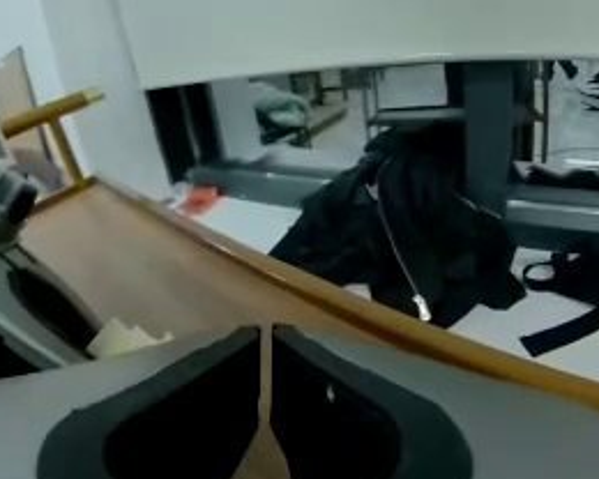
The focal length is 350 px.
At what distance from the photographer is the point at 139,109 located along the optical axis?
3.018 feet

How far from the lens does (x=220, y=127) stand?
1.201 meters

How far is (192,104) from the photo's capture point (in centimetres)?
106.9

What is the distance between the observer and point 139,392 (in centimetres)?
7.2

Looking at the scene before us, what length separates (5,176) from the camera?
0.437ft

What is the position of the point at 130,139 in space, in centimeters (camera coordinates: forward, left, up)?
(92.7, 50.3, 28.4)

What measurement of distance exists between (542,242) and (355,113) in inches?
107.08

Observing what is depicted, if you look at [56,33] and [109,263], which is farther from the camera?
[56,33]

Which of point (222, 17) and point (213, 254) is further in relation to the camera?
point (222, 17)

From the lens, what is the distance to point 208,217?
95.3cm

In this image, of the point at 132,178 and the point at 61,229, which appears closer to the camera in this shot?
the point at 61,229

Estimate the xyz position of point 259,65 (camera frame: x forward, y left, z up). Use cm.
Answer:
(62.5, 7.6, 34.2)

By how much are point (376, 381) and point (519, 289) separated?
575 mm

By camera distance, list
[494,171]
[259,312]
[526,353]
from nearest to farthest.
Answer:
[259,312] < [526,353] < [494,171]

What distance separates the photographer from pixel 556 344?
0.455m

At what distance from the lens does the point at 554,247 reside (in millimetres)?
589

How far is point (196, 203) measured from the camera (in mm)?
1008

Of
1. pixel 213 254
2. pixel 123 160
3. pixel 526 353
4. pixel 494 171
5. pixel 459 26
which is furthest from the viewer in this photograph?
pixel 123 160

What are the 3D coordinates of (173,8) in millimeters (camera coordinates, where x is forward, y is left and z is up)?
(651, 286, 526)

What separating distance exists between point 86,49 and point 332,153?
83.2 centimetres

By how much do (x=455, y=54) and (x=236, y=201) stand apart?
2.347 ft

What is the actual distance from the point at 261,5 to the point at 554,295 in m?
0.719

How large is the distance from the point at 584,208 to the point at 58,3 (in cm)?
130.7
